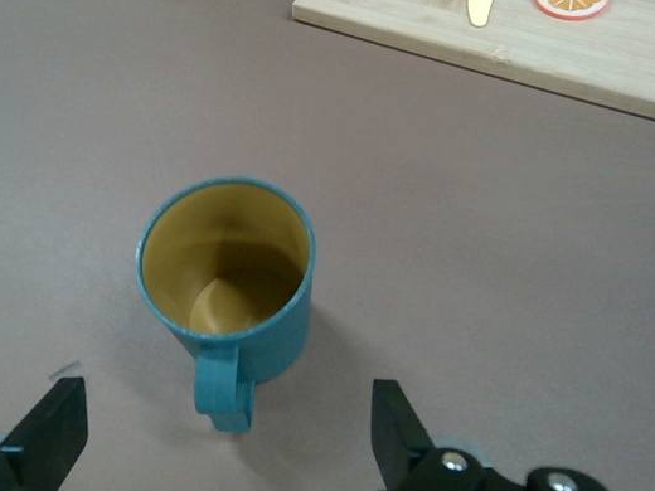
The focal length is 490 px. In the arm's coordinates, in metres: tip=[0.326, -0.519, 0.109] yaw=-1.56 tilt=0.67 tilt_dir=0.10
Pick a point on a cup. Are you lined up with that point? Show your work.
Cup: at (227, 281)
Spot straight below the gripper: (259, 457)
Error right in the image ≈ -0.019 m
Error up in the image ≈ 0.106 m
Image right, in the arm's axes = (cos(yaw), sin(yaw)) = (cos(-1.56), sin(-1.56)) = (0.011, -1.000)
Image up, in the arm's axes = (-sin(yaw), cos(yaw)) = (1.000, 0.011)
Move = error right × image right + error up × image up = -0.019 × (0.011, -1.000) + 0.106 × (1.000, 0.011) = (0.106, 0.020) m
New position = tip + move = (0.326, -0.519) + (0.106, 0.020) = (0.432, -0.499) m
Distance to move = √(0.106² + 0.020²) = 0.108 m
Lined up (within 0.02 m)? 0.108 ≥ 0.02, so no
